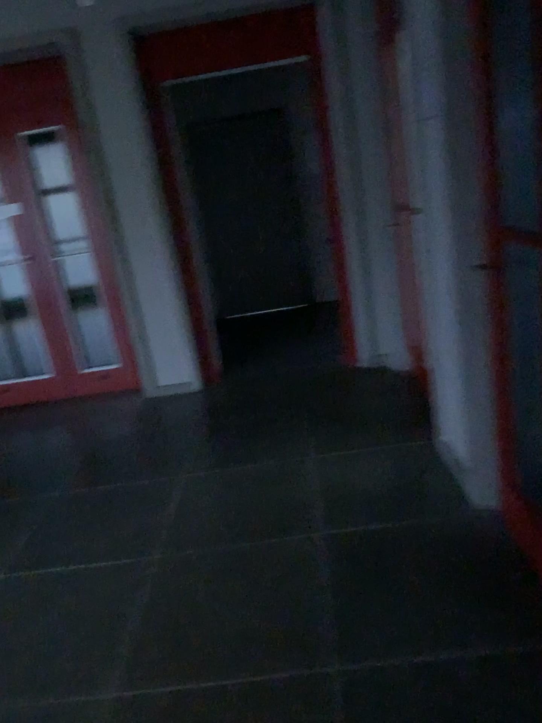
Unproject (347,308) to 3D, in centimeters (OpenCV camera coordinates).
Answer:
(55, -33, 430)

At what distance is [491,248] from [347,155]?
2245 mm

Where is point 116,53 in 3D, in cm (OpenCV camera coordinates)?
(-97, -189, 379)

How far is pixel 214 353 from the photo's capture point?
456cm

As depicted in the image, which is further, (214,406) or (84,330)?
(84,330)

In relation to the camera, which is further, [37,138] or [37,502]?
[37,138]

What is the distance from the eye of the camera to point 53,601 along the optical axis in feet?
7.42

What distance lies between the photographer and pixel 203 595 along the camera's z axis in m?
2.14

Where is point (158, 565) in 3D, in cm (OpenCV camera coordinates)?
(-44, 83, 237)

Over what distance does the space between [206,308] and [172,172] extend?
1.00m

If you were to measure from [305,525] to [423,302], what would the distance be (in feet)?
4.09

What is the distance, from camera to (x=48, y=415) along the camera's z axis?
173 inches

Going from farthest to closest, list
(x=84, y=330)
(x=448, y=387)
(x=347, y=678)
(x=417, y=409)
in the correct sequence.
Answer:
(x=84, y=330) → (x=417, y=409) → (x=448, y=387) → (x=347, y=678)

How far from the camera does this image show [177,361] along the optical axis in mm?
4359

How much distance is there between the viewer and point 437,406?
9.75 ft

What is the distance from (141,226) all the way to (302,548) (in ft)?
8.53

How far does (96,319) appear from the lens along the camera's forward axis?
458 cm

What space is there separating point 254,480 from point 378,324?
1708 millimetres

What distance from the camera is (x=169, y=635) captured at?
198 centimetres

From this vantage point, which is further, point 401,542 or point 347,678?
point 401,542

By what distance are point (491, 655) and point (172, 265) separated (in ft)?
10.4

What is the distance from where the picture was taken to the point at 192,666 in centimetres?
184

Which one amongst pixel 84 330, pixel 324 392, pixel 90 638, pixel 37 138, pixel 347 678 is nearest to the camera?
pixel 347 678
